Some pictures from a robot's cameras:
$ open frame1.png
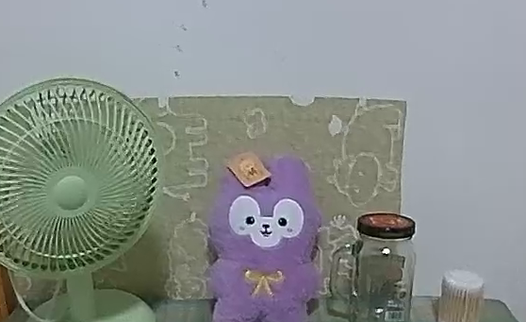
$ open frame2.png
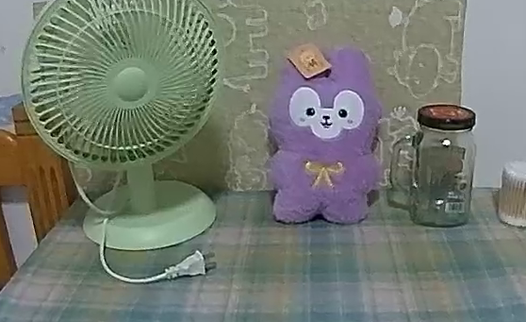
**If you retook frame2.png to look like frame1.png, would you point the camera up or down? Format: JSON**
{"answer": "up"}

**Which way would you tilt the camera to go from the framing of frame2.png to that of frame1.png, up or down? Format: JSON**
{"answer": "up"}

